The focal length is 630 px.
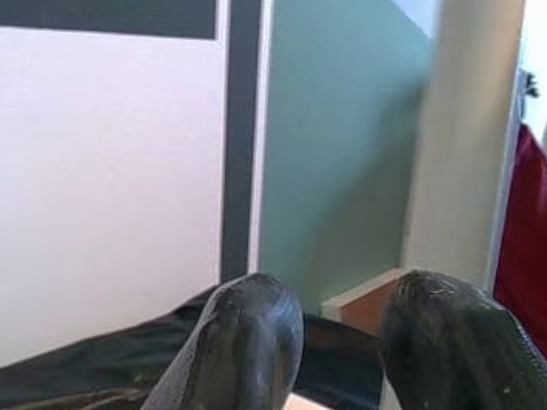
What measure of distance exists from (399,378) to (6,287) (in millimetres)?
558

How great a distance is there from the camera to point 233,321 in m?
0.079

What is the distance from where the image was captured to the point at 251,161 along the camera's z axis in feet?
2.802

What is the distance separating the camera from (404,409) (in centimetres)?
8.6

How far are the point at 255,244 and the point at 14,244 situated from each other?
36.9 centimetres

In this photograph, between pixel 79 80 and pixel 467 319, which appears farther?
pixel 79 80

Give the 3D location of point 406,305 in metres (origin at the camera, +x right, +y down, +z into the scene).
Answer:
(0.019, 0.015, 0.088)

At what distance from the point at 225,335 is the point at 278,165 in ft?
2.794

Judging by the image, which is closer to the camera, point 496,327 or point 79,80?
point 496,327

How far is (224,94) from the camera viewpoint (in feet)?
2.617

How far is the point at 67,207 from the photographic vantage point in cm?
62.7

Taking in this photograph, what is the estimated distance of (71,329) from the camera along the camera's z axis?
641mm

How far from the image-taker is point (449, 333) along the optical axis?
0.245 feet

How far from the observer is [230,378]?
0.223ft

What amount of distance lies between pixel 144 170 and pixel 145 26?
152 millimetres

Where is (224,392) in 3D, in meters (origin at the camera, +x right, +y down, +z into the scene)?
(-0.005, 0.020, 0.066)

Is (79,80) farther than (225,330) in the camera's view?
Yes

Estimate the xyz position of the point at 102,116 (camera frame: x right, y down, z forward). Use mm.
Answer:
(-174, -89, 654)

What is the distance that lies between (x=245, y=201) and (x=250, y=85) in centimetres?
15.2

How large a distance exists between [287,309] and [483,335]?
0.031 meters

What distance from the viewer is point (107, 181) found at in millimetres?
667
